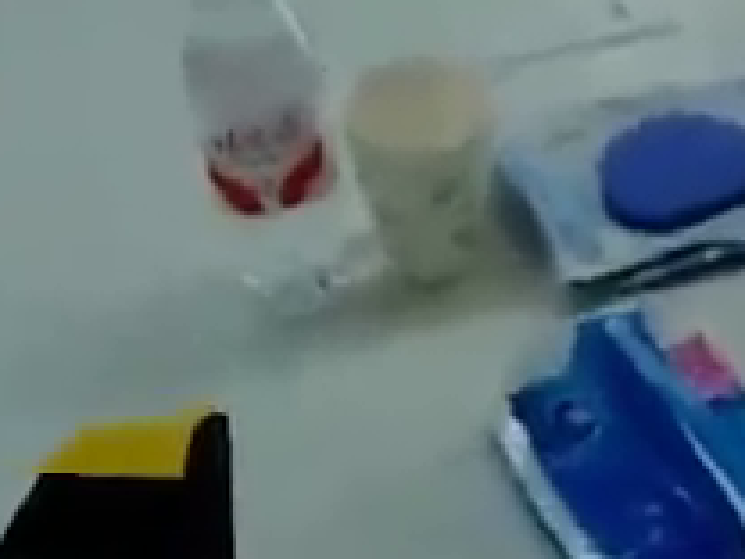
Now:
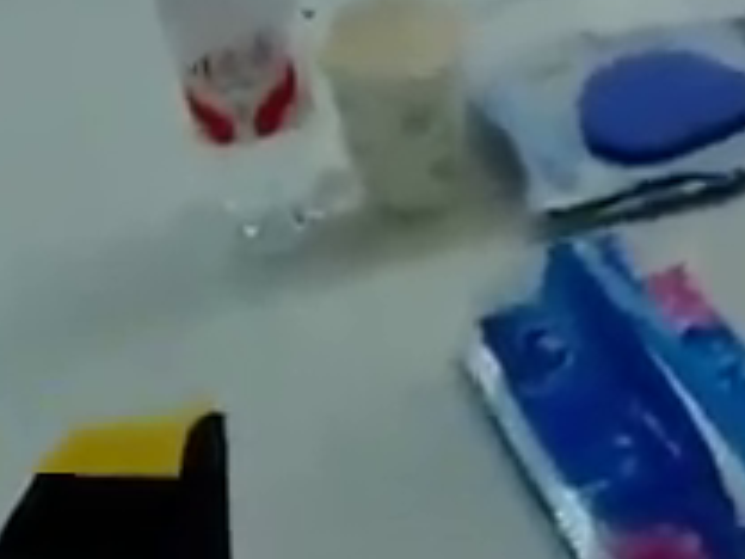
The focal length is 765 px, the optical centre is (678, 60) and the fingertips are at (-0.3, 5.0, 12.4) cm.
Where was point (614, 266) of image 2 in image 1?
[641, 339]
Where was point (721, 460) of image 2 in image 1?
out of view
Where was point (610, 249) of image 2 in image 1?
[638, 323]
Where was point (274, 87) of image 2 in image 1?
[299, 161]
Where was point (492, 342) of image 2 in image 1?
[521, 414]
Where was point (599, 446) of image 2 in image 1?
[629, 515]
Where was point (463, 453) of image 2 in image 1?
[491, 518]
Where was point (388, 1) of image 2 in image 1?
[413, 71]
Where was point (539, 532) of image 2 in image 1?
out of view
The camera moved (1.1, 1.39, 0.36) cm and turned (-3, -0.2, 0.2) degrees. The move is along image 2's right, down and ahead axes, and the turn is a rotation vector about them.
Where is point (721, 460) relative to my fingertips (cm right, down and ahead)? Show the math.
Match in image 1: out of view, so can't triangulate
Depth ≈ 20.5 cm
Right of the camera ≈ 1.3 cm
Down from the camera ≈ 11.9 cm
Offset = (right, down, depth) - fingertips = (1.3, 11.9, 20.5) - (-0.3, 5.0, 12.4) = (1.6, 6.9, 8.1) cm
Is that point where the fingertips would close? no
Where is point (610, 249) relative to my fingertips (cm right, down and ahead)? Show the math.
Match in image 1: (638, 323)
Lens distortion: small
Corrected for the turn = (638, 323) rotated by (3, 0.2, -0.2) degrees = (642, 279)
Parallax in x = 642 - 610 = 32 px
Pixels from centre = 642 - 678 = -36 px
Depth = (focal length × move right - pixels from centre × move ahead) / parallax = (765 × 1.1 - (-36) × 0.36) / 32 = (841.5 - (-12.96)) / 32 = 854.46 / 32 = 26.7 cm
Right of the camera = (x - centre x) × depth / focal length = (610 - 678) × 26.7 / 765 = -2.4 cm
Down from the camera = (y - centre y) × depth / focal length = (249 - 60) × 26.7 / 765 = 6.6 cm
Offset = (right, down, depth) - fingertips = (-2.4, 6.6, 26.7) - (-0.3, 5.0, 12.4) = (-2.1, 1.6, 14.3) cm
Is that point where the fingertips would close? no
